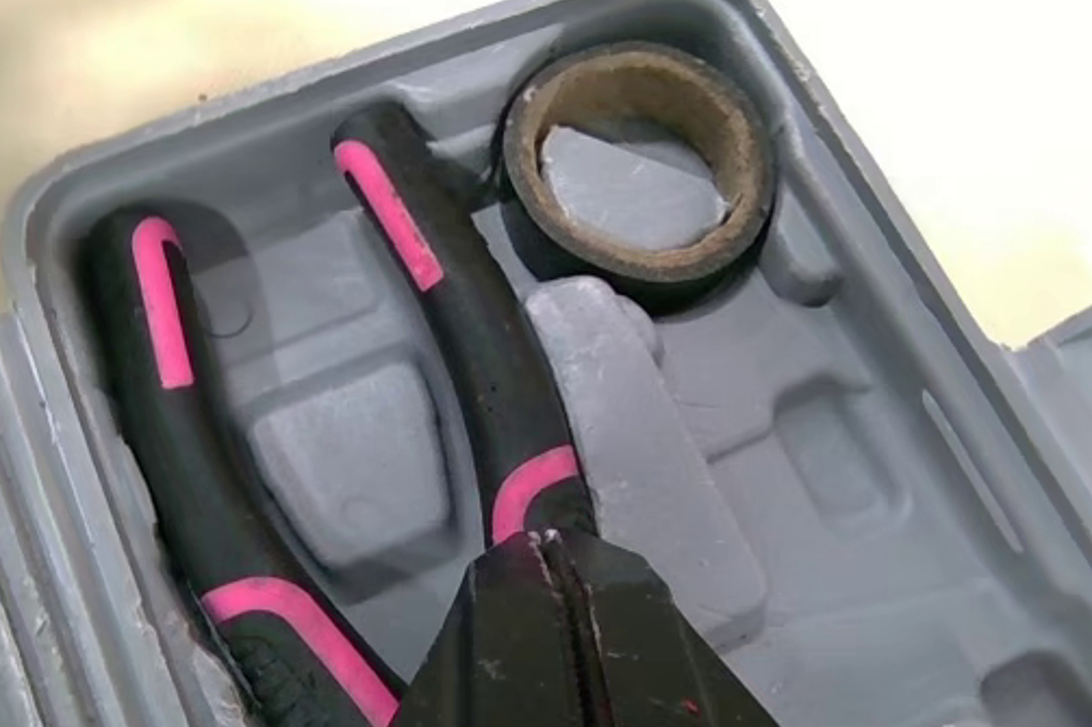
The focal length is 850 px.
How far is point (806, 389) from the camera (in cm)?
11.9
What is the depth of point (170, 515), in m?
0.105
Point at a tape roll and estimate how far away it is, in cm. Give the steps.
Pixel: (661, 85)
Edges: (505, 128), (768, 210)
Span in the image = √((768 − 505)² + (210 − 128)²) = 275 px
Actual span ≈ 3.9 cm
Depth = focal length × actual span ÷ span in the image = 850 × 3.9 ÷ 275 = 12.1 cm
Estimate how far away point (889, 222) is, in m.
0.118
